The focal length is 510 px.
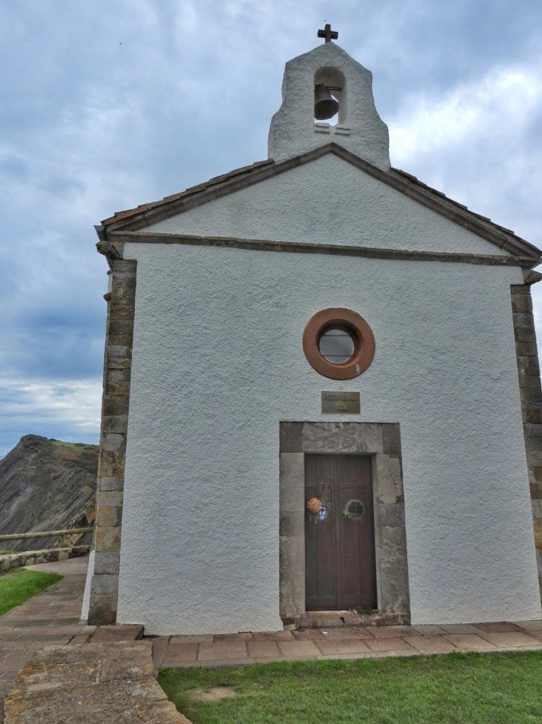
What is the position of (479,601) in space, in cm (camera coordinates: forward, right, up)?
(642, 262, -300)

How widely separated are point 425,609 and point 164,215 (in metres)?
6.04

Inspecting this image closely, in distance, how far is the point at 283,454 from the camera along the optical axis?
21.0 ft

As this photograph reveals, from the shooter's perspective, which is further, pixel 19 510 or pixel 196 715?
pixel 19 510

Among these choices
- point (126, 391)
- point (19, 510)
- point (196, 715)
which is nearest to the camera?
point (196, 715)

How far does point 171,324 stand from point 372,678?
445 centimetres

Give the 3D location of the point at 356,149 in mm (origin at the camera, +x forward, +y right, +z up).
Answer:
(7785, 1321, 3277)

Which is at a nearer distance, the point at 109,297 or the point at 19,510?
the point at 109,297

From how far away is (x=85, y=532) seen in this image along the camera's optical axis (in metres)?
12.0

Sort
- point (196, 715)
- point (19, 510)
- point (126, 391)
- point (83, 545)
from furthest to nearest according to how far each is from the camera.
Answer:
point (19, 510) → point (83, 545) → point (126, 391) → point (196, 715)

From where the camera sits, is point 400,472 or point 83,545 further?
point 83,545

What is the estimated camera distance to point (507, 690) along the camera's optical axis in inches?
170

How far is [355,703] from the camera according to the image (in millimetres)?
4061

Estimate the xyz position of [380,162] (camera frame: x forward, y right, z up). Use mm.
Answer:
(7772, 1680, 3063)

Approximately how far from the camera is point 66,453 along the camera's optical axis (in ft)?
58.8

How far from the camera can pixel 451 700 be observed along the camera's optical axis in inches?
162

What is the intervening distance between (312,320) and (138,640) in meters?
4.20

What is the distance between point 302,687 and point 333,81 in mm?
8369

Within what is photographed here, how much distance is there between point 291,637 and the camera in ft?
18.9

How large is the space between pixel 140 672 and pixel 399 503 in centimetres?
362

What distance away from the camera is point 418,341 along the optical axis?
7005 mm

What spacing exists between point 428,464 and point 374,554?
1352 millimetres

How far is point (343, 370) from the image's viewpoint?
6.73m
